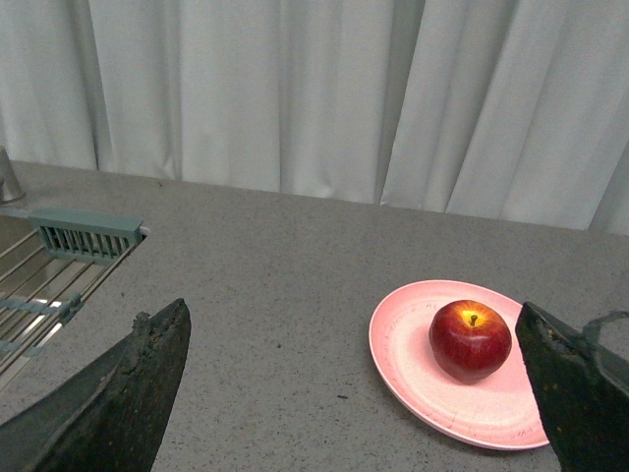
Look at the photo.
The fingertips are 27.7 centimetres off the counter.
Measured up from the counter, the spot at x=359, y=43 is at 28.5 centimetres.
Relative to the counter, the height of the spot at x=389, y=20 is 31.8 centimetres.
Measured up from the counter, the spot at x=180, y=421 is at 0.0 centimetres.
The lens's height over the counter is 34.7 centimetres.
